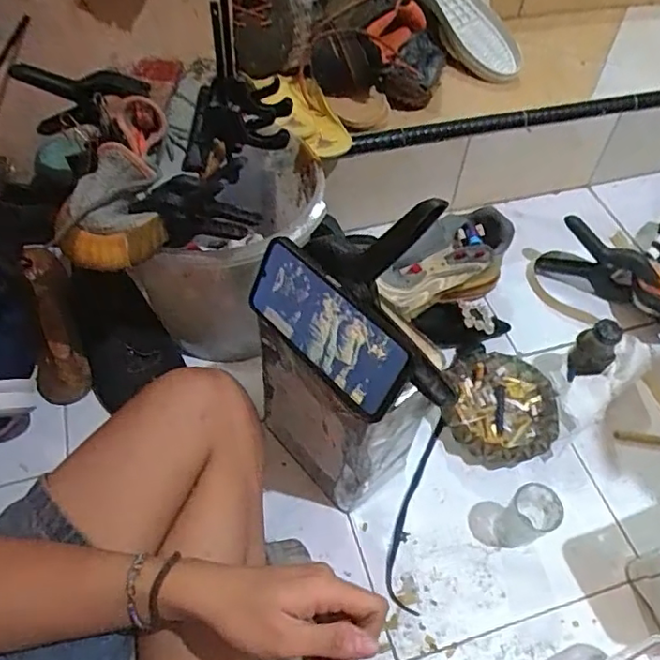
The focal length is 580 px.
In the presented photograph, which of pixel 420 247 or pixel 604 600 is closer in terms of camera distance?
pixel 604 600

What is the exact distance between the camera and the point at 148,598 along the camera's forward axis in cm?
40.2

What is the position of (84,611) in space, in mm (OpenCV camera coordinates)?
(-168, 193, 400)

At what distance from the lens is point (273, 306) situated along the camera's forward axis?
0.519m

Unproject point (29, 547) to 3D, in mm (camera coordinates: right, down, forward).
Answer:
(-218, 158, 423)

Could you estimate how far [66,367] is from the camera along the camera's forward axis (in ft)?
2.226

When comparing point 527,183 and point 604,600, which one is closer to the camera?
point 604,600

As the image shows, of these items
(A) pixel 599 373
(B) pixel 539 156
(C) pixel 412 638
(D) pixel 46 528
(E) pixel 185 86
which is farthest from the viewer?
(B) pixel 539 156

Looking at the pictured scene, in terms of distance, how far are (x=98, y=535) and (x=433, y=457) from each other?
39.6 cm

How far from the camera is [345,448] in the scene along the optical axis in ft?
1.883

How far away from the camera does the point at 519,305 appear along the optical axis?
86.9 cm

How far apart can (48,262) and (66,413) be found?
234mm

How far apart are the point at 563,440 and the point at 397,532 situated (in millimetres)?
244

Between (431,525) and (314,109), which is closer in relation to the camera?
(431,525)

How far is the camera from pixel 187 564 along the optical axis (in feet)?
1.376

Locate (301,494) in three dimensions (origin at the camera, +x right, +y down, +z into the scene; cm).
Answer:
(-3.3, 19.1, 67.9)

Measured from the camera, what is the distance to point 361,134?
80.9 centimetres

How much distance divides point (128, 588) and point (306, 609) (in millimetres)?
123

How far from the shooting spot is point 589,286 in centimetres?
87.8

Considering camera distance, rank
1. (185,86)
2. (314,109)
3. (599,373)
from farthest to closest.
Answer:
(314,109)
(599,373)
(185,86)

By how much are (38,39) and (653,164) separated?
1010 millimetres

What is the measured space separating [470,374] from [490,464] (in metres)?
0.117

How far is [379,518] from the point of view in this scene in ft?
2.190
